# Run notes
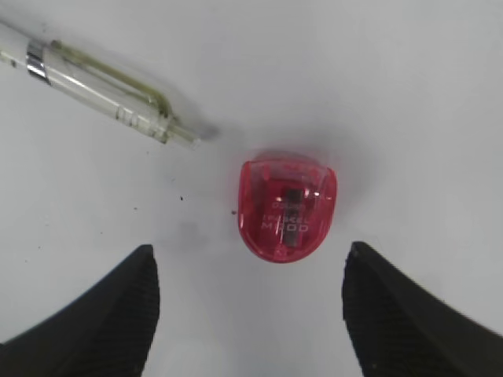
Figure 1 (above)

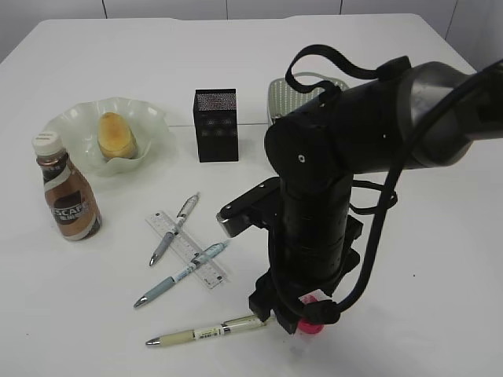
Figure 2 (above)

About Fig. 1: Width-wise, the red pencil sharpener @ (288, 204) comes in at 1.5 inches.
